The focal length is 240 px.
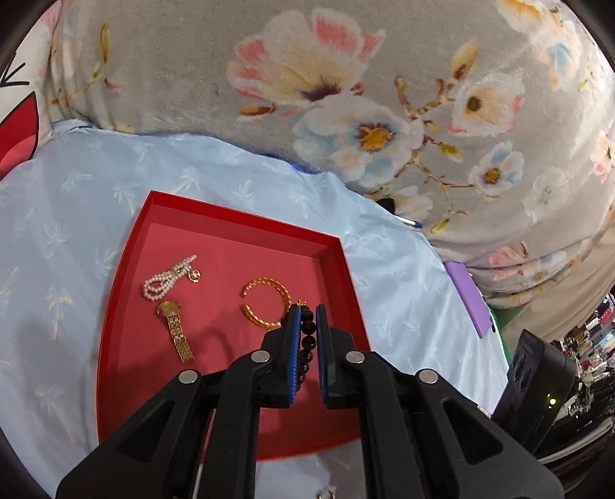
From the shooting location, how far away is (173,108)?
0.918ft

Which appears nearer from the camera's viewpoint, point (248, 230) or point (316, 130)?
point (248, 230)

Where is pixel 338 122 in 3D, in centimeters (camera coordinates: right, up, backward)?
(5.0, 20.3, -33.7)

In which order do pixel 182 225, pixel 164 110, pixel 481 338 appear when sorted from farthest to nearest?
pixel 481 338, pixel 164 110, pixel 182 225

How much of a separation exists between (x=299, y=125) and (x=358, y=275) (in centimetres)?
25.5

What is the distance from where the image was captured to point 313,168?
1.393ft

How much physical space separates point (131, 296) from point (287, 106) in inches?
12.76

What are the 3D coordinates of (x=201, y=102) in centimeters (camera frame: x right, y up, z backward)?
(-16.0, 22.3, -28.3)

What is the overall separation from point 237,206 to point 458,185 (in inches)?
18.09

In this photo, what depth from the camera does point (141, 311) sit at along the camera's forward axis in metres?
0.174

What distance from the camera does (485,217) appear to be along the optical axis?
49.5 centimetres

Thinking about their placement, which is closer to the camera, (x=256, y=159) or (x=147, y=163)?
(x=147, y=163)

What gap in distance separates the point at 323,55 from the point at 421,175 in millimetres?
311

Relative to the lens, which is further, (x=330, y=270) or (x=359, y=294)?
(x=359, y=294)

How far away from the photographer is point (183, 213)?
235 millimetres

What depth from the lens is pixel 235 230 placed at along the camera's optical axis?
270mm

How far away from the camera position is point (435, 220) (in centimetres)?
55.0

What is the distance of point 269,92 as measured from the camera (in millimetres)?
286

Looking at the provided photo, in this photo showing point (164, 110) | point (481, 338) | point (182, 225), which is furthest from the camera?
point (481, 338)

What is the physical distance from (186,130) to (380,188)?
399mm

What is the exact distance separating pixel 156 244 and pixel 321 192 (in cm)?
27.3

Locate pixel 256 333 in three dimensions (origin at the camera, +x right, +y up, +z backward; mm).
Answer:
(-52, -85, -226)

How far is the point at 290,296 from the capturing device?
269 millimetres
